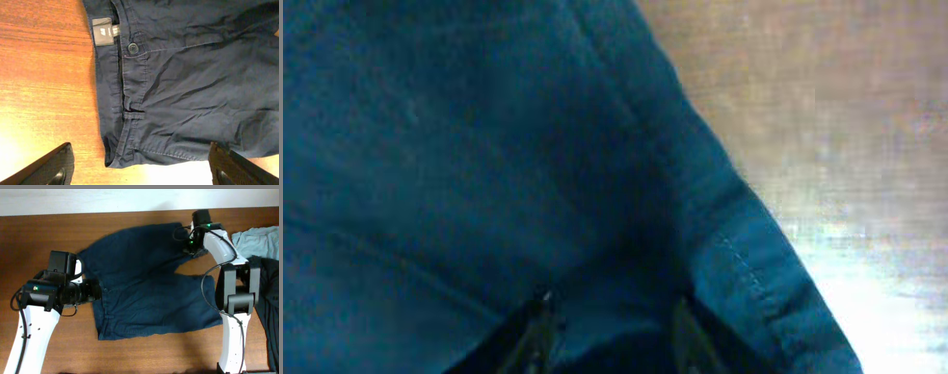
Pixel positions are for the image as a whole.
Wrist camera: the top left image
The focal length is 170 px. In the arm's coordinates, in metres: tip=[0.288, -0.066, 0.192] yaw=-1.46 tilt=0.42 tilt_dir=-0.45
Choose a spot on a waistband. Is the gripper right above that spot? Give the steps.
Waistband: pixel (111, 100)
Where the gripper would land: (114, 99)
Error right in the image ≈ -0.005 m
Error up in the image ≈ -0.003 m
Image right, in the arm's axes = (cos(yaw), sin(yaw)) = (cos(-1.46), sin(-1.46)) = (0.111, -0.994)
Image up, in the arm's axes = (-sin(yaw), cos(yaw)) = (0.994, 0.111)
Move = error right * image right + error up * image up = -0.005 * (0.111, -0.994) + (-0.003) * (0.994, 0.111) = (-0.004, 0.005) m
Goal = tip + move = (0.288, -0.066) + (-0.004, 0.005) = (0.284, -0.061) m
Distance to move = sqrt((-0.004)^2 + 0.005^2) = 0.006 m
Lined up (within 0.02 m)? 0.006 < 0.02, so yes
